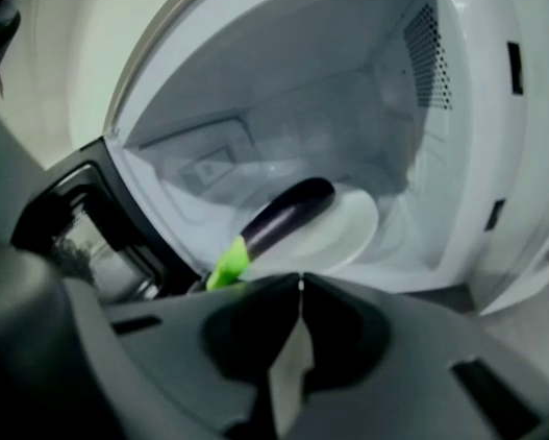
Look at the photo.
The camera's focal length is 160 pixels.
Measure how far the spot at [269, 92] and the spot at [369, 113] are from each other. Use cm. 18.6 cm.
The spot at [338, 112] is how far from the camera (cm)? 23.0 cm.
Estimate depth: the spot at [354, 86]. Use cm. 18.5 cm.
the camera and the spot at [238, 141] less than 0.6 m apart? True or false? True.
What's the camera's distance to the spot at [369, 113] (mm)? 206 mm.
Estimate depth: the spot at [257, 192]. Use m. 0.321 m.
